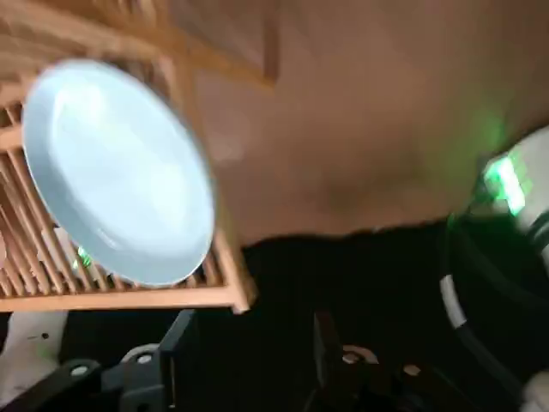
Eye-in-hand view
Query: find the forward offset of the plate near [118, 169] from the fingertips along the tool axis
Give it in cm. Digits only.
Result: 12.1
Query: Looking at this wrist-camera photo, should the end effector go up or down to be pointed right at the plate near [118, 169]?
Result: up
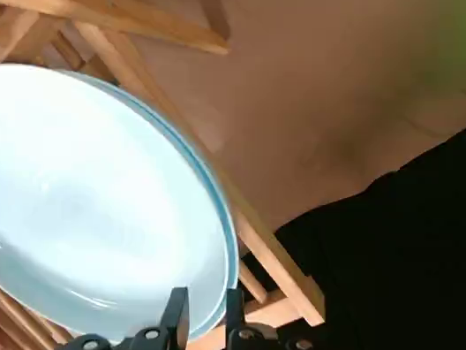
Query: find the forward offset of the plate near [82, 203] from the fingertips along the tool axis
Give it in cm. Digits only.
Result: 5.3
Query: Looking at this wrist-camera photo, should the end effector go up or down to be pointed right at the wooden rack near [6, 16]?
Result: up
